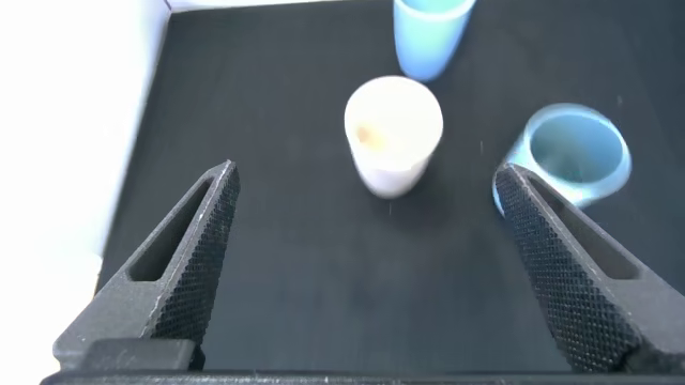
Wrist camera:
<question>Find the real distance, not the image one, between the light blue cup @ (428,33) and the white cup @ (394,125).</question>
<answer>4.0 inches</answer>
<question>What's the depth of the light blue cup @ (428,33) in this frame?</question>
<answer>13.3 inches</answer>
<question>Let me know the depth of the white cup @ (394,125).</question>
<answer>12.8 inches</answer>
